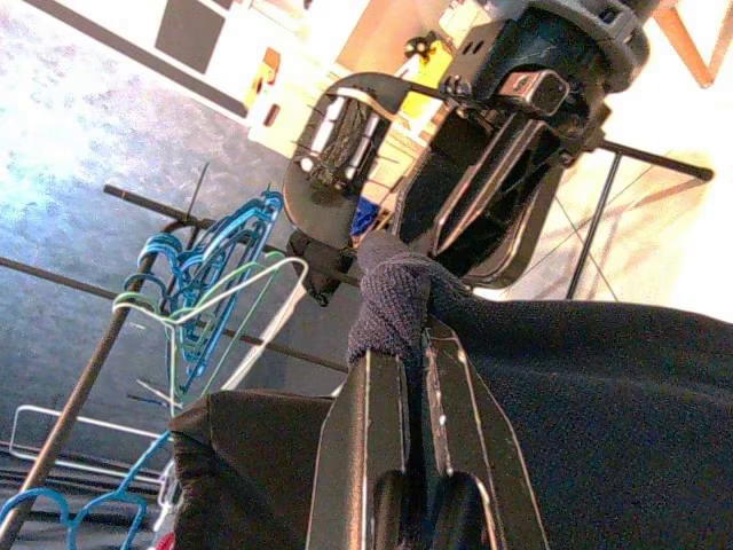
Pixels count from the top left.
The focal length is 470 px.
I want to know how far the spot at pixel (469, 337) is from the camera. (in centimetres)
I'd estimate 10.8 centimetres.
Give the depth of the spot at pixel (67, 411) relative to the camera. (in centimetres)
Around 55.6 centimetres.
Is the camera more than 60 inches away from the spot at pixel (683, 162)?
no
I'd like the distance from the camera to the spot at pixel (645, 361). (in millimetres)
About 116 millimetres.
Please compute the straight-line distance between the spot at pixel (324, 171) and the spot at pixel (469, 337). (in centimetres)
roughly 81.4 centimetres
